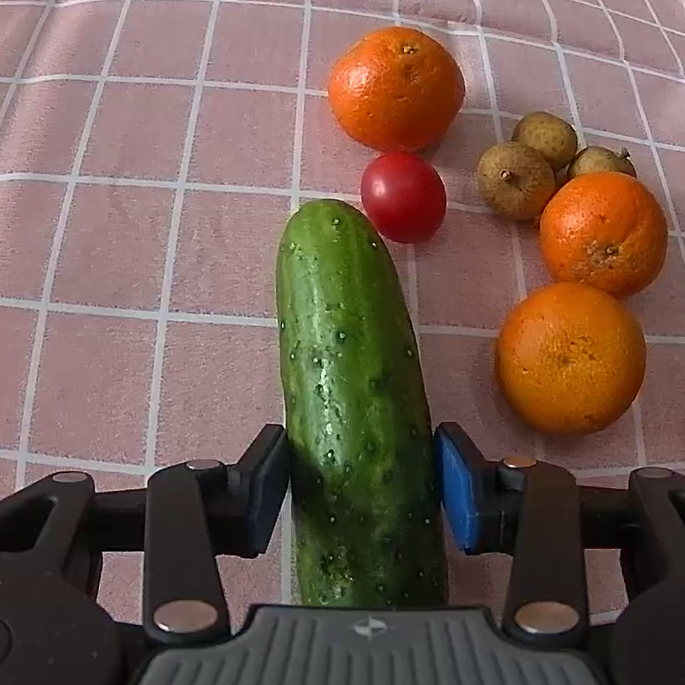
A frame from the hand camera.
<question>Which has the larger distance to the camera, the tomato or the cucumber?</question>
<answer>the tomato</answer>
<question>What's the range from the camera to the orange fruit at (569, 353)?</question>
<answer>16.1 centimetres</answer>
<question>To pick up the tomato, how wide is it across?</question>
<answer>2.7 centimetres</answer>
